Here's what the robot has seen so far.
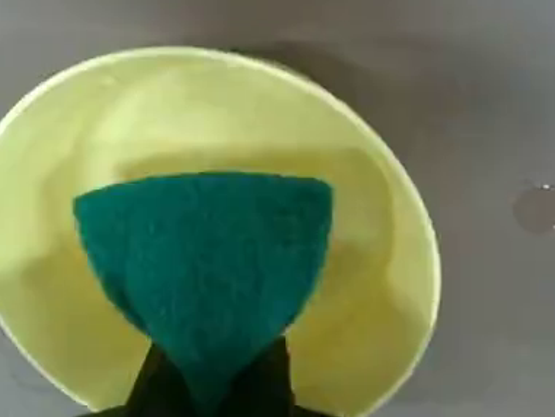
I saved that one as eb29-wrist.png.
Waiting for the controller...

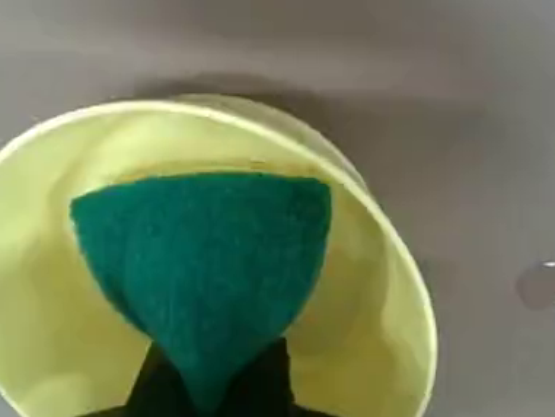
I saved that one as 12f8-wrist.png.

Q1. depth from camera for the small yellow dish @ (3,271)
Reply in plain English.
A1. It's 148 millimetres away.

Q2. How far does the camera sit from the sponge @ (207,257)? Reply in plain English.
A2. 134 millimetres, roughly.

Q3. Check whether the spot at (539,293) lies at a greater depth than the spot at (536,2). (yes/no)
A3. yes

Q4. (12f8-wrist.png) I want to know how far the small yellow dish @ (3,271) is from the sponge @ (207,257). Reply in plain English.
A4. I'd say 59 millimetres.

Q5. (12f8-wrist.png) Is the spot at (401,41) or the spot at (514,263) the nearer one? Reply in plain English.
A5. The closer one is the spot at (401,41).

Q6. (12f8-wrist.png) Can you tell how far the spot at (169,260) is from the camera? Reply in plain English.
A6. Somewhere near 133 millimetres.

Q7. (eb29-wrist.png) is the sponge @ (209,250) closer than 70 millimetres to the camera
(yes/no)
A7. no

